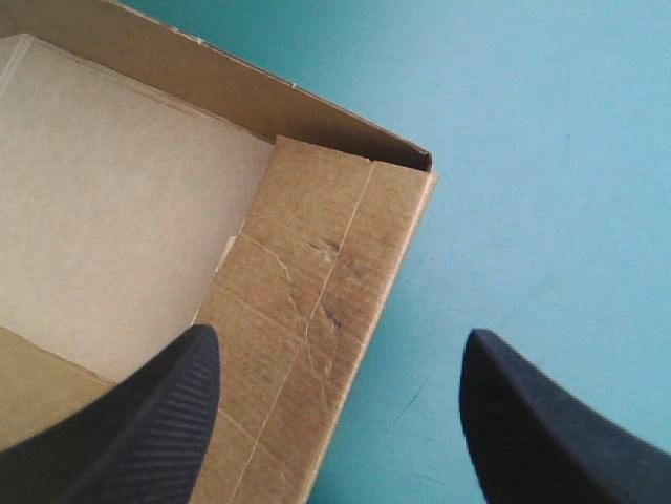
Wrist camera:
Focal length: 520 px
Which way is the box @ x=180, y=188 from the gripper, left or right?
Left, as far as I can tell.

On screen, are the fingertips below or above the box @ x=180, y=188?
The fingertips appear below the box @ x=180, y=188 in the photo.

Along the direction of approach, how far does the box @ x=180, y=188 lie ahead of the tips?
Looks like 20.2 cm.

